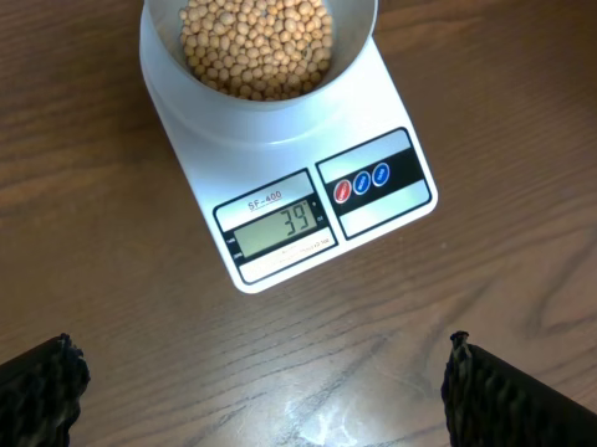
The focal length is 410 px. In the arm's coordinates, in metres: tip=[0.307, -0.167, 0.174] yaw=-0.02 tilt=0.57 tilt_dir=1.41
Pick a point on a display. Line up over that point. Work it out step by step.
Display: pixel (287, 222)
Where the gripper would land: (241, 301)
Gap right in the picture ≈ 0.029 m
Gap up in the picture ≈ 0.053 m
Picture right, in the arm's axes = (cos(yaw), sin(yaw)) = (cos(-0.02), sin(-0.02)) = (1.000, -0.020)
Picture up, in the arm's axes = (-sin(yaw), cos(yaw)) = (0.020, 1.000)
Move = gap right * picture right + gap up * picture up = 0.029 * (1.000, -0.020) + 0.053 * (0.020, 1.000) = (0.030, 0.052) m
New position = tip + move = (0.307, -0.167) + (0.030, 0.052) = (0.337, -0.115) m
Length of the move = sqrt(0.030^2 + 0.052^2) = 0.060 m
Lined up already (within 0.02 m)? 0.060 >= 0.02, so no
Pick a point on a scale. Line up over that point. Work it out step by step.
Scale: pixel (307, 173)
Where the gripper would land: (241, 301)
Gap right in the picture ≈ 0.040 m
Gap up in the picture ≈ 0.085 m
Picture right, in the arm's axes = (cos(yaw), sin(yaw)) = (cos(-0.02), sin(-0.02)) = (1.000, -0.020)
Picture up, in the arm's axes = (-sin(yaw), cos(yaw)) = (0.020, 1.000)
Move = gap right * picture right + gap up * picture up = 0.040 * (1.000, -0.020) + 0.085 * (0.020, 1.000) = (0.042, 0.084) m
New position = tip + move = (0.307, -0.167) + (0.042, 0.084) = (0.349, -0.083) m
Length of the move = sqrt(0.042^2 + 0.084^2) = 0.094 m
Lined up already (within 0.02 m)? 0.094 >= 0.02, so no
